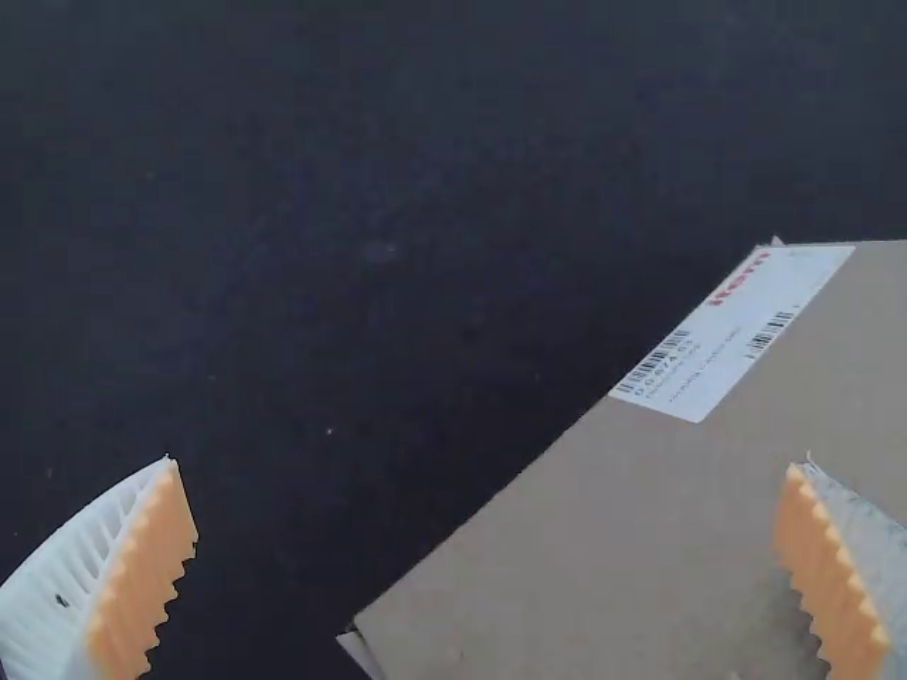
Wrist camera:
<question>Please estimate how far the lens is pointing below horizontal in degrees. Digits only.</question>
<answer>68</answer>
